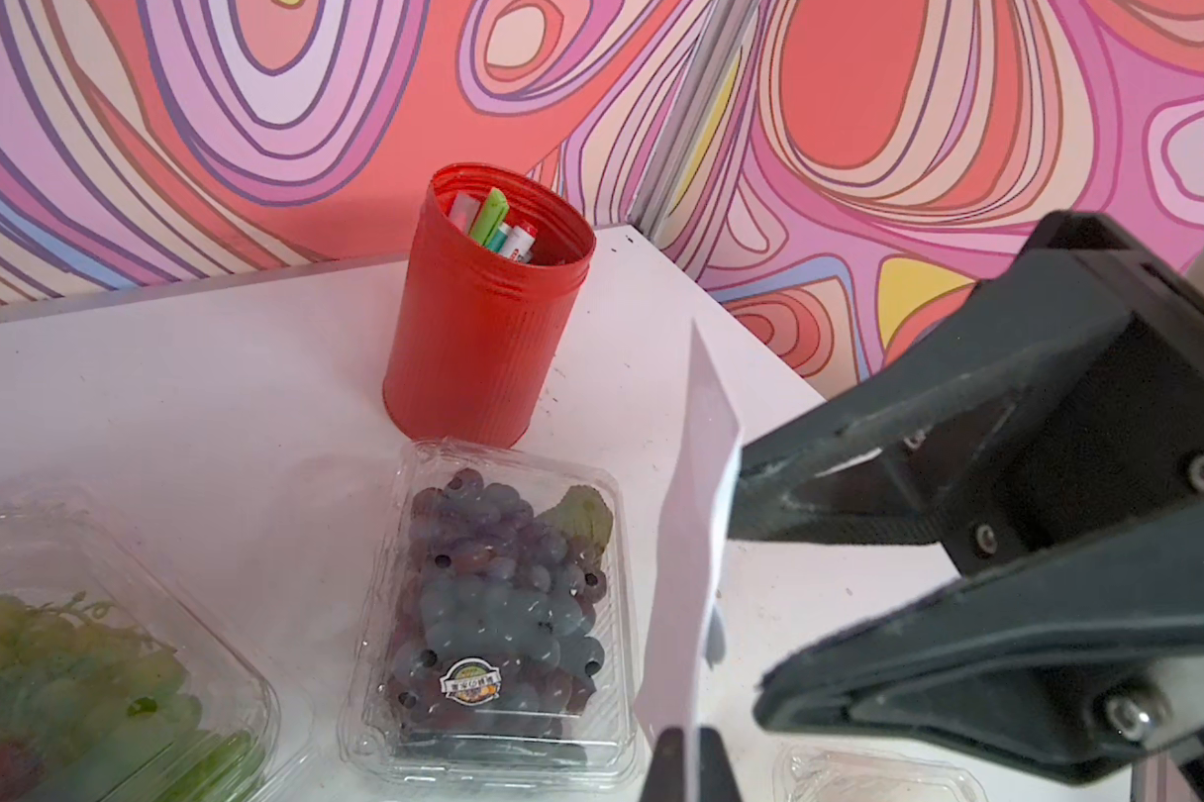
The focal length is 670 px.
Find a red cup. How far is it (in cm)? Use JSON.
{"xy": [485, 310], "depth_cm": 40.2}
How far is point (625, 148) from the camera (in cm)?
78.8
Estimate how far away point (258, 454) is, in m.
0.40
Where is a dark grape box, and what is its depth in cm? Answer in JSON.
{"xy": [492, 685], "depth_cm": 29.3}
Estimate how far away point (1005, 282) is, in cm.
12.9
